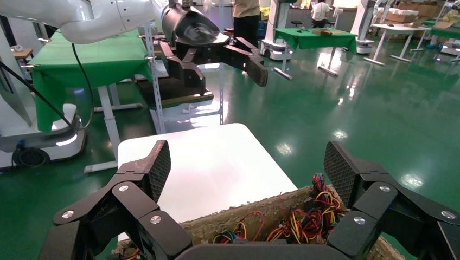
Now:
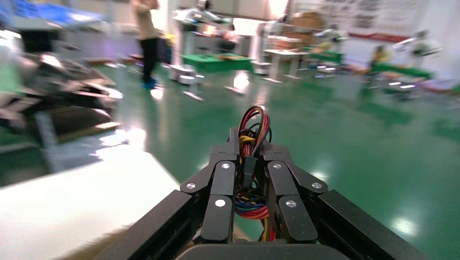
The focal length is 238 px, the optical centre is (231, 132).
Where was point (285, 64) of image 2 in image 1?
[393, 43]
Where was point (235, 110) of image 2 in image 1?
[324, 91]
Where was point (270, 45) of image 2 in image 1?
[375, 19]
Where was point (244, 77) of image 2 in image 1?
[337, 55]
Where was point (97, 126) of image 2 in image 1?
[196, 95]
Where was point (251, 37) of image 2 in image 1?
[353, 10]
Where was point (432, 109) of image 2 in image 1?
out of view
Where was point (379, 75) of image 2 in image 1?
out of view
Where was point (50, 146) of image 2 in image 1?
[158, 108]
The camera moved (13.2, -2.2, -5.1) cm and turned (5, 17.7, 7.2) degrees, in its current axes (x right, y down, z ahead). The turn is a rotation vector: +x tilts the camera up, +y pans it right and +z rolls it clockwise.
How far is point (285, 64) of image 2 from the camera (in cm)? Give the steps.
Same point in image 1: (393, 43)
Lens distortion: small
With the camera's turn undone = (393, 43) rotated by (-5, -17.7, -7.2) degrees = (290, 64)
Parallax in x = 290 − 285 = 5 px, too small to triangulate
Estimated depth ≈ 592.9 cm
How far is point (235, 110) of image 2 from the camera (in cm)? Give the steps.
Same point in image 1: (324, 91)
Lens distortion: small
With the camera's turn undone = (324, 91) rotated by (-5, -17.7, -7.2) degrees = (242, 108)
Parallax in x = 242 − 235 = 7 px, too small to triangulate
Estimated depth ≈ 322.9 cm
